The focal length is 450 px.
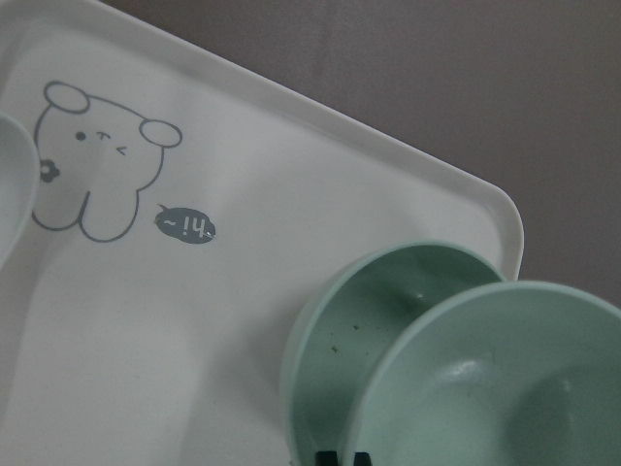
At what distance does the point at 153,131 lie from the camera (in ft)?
0.693

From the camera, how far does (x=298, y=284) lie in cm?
23.9

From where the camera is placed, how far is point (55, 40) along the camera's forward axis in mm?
196

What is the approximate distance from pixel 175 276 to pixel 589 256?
0.968ft

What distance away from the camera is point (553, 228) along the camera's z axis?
318 millimetres

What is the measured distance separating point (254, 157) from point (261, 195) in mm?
20

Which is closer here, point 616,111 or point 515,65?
point 515,65

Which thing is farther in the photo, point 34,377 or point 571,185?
point 571,185

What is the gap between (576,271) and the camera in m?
0.327

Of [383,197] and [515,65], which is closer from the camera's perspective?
[383,197]

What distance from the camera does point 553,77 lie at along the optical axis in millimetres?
323

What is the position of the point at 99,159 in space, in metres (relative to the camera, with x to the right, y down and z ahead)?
(-0.094, -0.034, 0.201)

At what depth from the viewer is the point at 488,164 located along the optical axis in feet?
0.969

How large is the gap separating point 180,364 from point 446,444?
126 millimetres

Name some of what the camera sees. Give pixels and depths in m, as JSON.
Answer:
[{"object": "tray bowl", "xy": [368, 321], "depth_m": 0.242}, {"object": "held bowl", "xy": [496, 387], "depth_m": 0.201}]

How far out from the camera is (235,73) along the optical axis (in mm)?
222

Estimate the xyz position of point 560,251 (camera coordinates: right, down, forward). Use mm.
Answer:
(177, 12, 320)

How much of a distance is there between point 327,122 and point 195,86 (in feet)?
0.230
